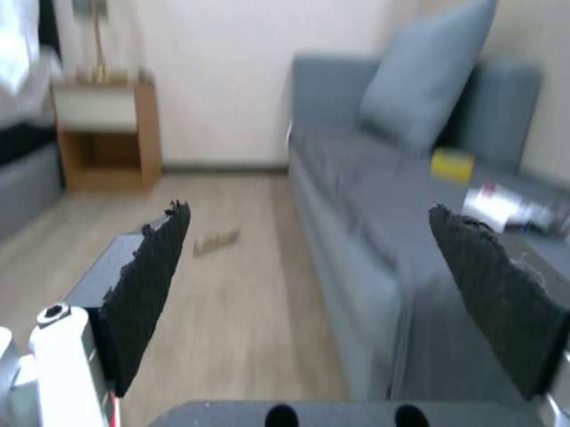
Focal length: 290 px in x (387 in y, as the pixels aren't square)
**What's the 3D distance point (x=142, y=179) to point (x=566, y=125), in inches? Use a full sentence.**
The segment joining point (x=142, y=179) and point (x=566, y=125) has a length of 71.0 in.

**Pick the farther one: point (x=566, y=125) or point (x=92, y=165). Use a full sentence.**
As for point (x=566, y=125) and point (x=92, y=165), the farther away is point (x=92, y=165).

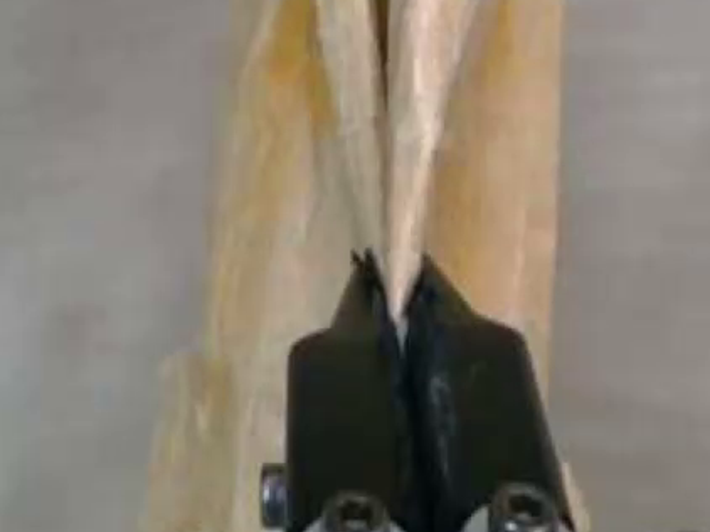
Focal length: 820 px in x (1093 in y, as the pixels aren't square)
**What's the 3D distance point (x=619, y=179) to point (x=79, y=401), in inches? Use a full sentence.**
The segment joining point (x=619, y=179) and point (x=79, y=401) has a length of 7.6 in.

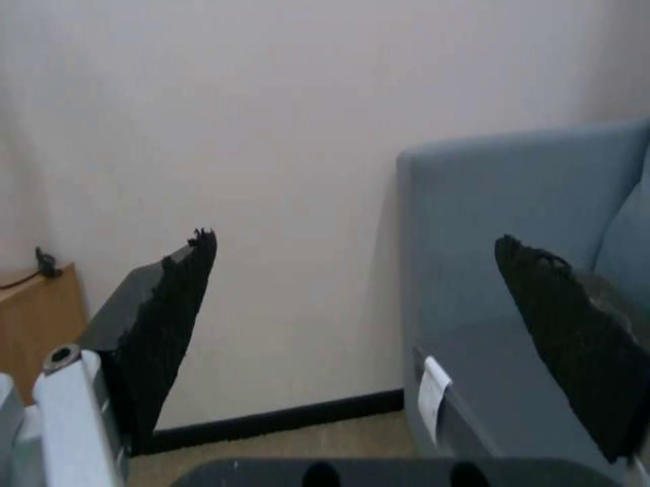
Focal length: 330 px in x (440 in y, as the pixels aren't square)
**What's the 3D distance point (x=100, y=243) to point (x=299, y=51), in inches? Use a full sentence.**
The segment joining point (x=100, y=243) and point (x=299, y=51) has a length of 24.5 in.

